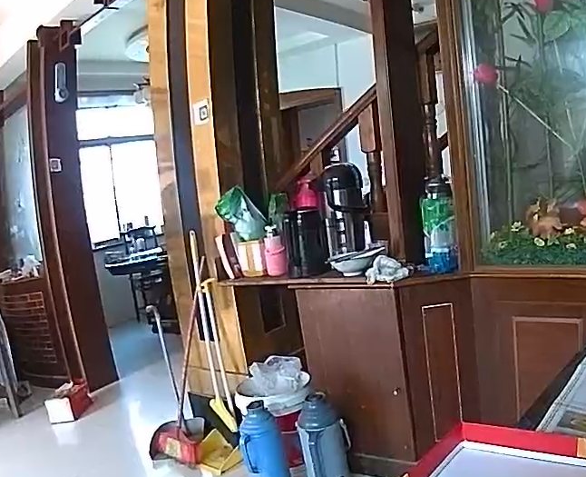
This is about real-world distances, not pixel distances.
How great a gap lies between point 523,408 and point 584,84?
102.0 cm

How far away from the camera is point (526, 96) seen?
1.55 m

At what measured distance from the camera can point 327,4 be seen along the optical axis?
180.76 inches

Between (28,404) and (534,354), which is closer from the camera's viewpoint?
(534,354)

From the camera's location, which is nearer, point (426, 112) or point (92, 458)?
point (426, 112)

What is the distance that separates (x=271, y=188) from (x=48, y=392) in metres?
2.31

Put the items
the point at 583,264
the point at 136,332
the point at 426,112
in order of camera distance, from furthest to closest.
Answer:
the point at 136,332 → the point at 426,112 → the point at 583,264

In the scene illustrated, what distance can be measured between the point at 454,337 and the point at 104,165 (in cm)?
446.5

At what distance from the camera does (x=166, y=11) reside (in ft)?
7.50

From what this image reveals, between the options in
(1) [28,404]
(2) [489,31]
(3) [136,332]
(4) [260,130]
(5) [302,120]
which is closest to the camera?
(2) [489,31]

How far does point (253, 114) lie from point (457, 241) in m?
1.07

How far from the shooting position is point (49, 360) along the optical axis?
359.5 cm

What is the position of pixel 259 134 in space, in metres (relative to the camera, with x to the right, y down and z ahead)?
(-0.151, -0.433, 2.327)

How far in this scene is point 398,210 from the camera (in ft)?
5.82

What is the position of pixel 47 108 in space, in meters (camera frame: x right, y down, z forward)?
(-1.613, -0.881, 3.311)

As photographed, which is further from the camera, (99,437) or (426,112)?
(99,437)

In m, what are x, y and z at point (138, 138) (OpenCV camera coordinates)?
(-1.615, -1.054, 5.563)

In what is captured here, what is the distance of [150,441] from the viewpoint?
2482 mm

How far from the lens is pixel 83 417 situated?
9.693 feet

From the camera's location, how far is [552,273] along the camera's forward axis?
1.47 metres

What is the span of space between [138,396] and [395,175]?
84.83 inches

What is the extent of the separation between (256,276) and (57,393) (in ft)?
5.82

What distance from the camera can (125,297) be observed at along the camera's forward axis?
4.78m
